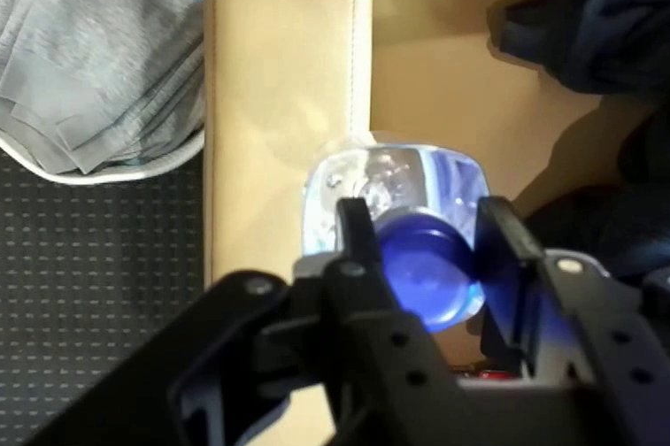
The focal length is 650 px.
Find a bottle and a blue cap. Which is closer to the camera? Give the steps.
Bottle: at (418, 182), depth ≈ 19.5 cm
Blue cap: at (426, 249), depth ≈ 16.8 cm
Depths: 16.8 < 19.5
Closer: blue cap
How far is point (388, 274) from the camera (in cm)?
16.8
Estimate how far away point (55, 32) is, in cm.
74.1
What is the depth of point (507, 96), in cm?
62.2
